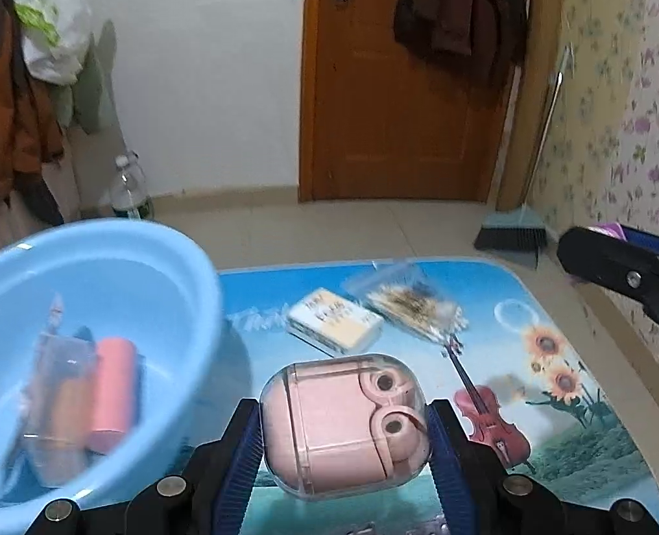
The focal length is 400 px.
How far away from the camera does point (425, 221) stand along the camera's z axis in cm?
165.1

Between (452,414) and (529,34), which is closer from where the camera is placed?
(452,414)

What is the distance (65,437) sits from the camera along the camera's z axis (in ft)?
0.62

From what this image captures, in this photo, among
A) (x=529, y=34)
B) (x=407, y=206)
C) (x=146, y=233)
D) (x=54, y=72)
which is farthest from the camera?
(x=407, y=206)

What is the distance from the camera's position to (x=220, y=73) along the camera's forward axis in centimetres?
135.6

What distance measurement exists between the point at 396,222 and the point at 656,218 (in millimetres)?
1008

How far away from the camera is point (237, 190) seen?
1641 millimetres

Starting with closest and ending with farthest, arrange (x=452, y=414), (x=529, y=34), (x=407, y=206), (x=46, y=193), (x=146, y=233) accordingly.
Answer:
(x=452, y=414) → (x=146, y=233) → (x=46, y=193) → (x=529, y=34) → (x=407, y=206)

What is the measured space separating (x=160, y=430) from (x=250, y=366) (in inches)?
6.19

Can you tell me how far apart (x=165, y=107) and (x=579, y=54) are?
160.3cm

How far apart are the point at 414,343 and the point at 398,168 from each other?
4.833ft

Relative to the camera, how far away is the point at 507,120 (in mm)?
1588

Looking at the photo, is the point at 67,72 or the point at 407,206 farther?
the point at 407,206

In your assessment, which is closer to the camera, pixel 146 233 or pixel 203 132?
pixel 146 233

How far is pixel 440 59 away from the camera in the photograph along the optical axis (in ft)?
4.62

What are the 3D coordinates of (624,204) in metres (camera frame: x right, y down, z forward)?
(0.975, -0.238, 1.060)

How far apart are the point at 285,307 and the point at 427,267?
0.16 metres

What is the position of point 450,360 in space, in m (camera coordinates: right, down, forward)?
(0.099, 0.075, 0.309)

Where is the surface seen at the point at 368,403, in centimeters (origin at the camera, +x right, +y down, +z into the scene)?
(1.0, 3.6, 10.1)

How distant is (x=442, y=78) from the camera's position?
4.818 ft

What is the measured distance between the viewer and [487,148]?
5.510 feet

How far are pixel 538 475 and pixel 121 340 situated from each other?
0.32 m

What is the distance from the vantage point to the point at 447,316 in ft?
1.06
